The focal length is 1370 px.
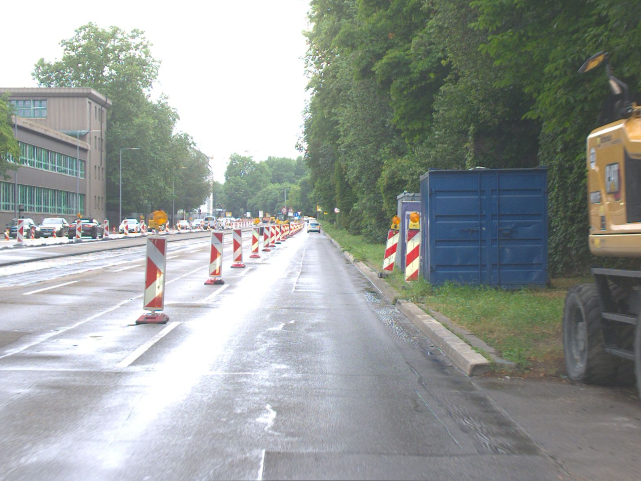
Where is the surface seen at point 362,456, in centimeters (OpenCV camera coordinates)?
(28, 144, 925)

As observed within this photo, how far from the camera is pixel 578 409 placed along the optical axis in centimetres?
1170

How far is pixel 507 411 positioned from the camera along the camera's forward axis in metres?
11.5

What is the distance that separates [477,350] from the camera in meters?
15.5

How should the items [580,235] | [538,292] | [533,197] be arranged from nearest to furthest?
1. [538,292]
2. [533,197]
3. [580,235]

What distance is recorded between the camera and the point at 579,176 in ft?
103

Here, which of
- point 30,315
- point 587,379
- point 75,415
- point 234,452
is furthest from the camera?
point 30,315

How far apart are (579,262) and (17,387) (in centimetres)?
2104

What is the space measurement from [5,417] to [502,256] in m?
17.5

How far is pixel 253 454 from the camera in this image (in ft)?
30.2

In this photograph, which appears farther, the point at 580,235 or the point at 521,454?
the point at 580,235

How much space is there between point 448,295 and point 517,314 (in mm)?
5434

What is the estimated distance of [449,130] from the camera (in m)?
42.3

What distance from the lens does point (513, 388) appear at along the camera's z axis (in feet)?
43.1

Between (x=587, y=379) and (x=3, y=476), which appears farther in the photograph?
(x=587, y=379)

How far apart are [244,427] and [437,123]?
1449 inches

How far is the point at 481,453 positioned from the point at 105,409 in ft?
11.0

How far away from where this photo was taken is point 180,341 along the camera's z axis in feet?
57.1

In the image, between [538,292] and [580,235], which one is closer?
[538,292]

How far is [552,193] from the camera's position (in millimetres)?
26891

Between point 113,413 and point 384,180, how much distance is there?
61.7 meters

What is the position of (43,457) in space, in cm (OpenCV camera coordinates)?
(-177, 138, 878)

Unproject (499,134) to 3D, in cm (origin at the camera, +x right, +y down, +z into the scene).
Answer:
(504, -297, 3856)
